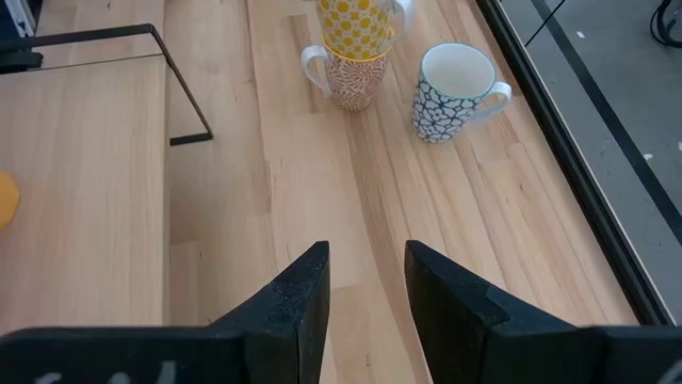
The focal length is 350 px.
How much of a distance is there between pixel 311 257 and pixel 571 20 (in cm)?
238.5

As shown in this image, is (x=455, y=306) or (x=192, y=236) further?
(x=192, y=236)

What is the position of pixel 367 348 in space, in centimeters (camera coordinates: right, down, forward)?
(3.0, 16.3, 37.3)

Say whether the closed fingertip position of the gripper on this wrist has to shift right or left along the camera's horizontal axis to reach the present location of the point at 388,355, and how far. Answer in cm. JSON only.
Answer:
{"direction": "right", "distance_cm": 4.2}

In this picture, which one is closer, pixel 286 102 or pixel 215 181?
pixel 215 181

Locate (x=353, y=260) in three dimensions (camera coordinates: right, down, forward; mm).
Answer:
(17, 76, 411)

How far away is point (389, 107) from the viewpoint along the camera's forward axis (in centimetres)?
50.3

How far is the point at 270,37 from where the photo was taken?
55.4 cm

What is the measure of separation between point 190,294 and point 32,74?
0.264 metres

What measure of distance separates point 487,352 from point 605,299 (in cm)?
45.3

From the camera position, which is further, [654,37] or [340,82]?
[654,37]

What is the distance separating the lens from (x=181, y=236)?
1.364ft

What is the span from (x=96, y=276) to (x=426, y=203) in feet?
1.148

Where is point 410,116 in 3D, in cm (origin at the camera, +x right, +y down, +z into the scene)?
(10.3, -11.4, 49.9)

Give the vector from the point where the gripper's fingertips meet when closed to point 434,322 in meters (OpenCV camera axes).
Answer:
(0.012, 0.012, -0.026)

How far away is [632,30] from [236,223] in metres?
2.393

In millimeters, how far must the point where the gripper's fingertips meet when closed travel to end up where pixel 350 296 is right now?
300

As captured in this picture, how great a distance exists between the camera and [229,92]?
0.507 meters

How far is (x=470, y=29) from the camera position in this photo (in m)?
0.574

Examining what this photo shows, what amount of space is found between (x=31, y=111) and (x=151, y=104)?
0.348ft

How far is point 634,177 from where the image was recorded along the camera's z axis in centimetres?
146.6

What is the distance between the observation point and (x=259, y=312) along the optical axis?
0.207 ft

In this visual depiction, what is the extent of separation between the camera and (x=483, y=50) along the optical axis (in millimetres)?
555

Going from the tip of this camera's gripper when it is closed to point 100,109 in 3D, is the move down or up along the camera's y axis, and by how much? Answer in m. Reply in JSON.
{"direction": "up", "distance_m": 0.097}

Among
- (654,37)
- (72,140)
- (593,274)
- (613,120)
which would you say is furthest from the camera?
(654,37)

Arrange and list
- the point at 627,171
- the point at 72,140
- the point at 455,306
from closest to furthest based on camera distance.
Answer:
1. the point at 455,306
2. the point at 72,140
3. the point at 627,171

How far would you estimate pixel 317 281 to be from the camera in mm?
78
